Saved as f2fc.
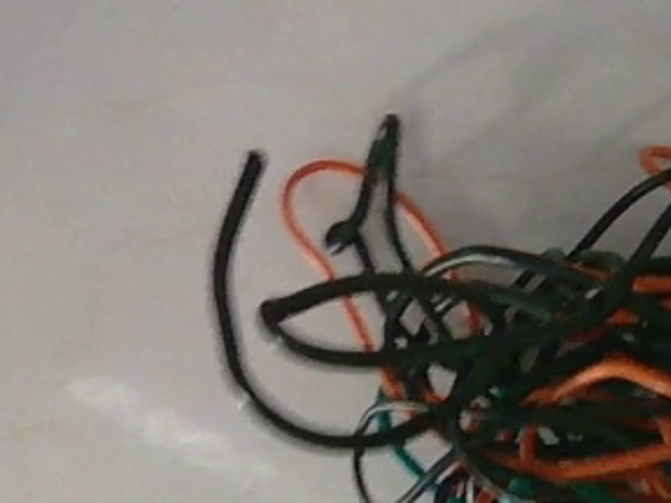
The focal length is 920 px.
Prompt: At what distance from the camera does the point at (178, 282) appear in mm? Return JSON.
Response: {"answer_mm": 186}

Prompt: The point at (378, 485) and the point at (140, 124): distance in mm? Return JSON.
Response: {"answer_mm": 86}

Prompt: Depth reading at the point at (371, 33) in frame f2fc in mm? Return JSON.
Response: {"answer_mm": 170}

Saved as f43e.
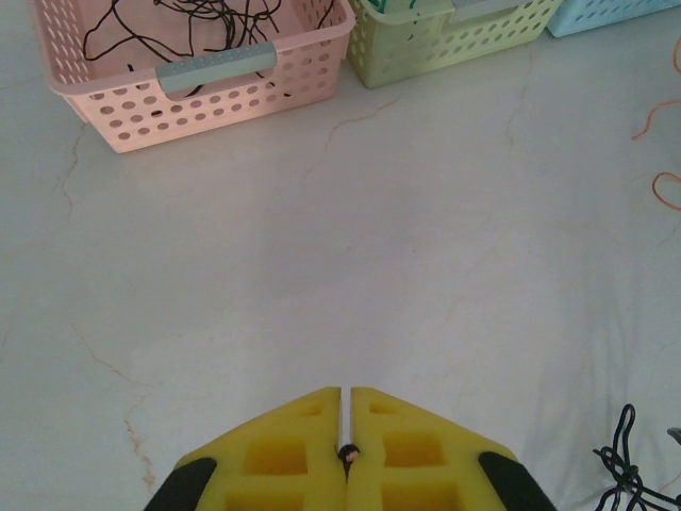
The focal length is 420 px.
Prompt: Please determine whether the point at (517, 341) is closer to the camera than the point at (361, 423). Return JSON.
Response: {"answer": false}

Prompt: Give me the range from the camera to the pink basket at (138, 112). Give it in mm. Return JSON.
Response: {"answer_mm": 296}

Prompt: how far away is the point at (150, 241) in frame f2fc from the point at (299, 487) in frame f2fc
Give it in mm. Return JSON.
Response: {"answer_mm": 59}

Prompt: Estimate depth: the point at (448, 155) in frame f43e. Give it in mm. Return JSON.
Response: {"answer_mm": 361}

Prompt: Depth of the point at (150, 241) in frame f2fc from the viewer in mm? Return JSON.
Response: {"answer_mm": 186}

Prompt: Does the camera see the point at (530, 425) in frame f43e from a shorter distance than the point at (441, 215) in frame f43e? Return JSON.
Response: {"answer": true}

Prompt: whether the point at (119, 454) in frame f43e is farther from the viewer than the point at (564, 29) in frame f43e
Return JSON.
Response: {"answer": false}

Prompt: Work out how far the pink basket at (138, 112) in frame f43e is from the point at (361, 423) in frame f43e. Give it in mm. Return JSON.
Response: {"answer_mm": 297}

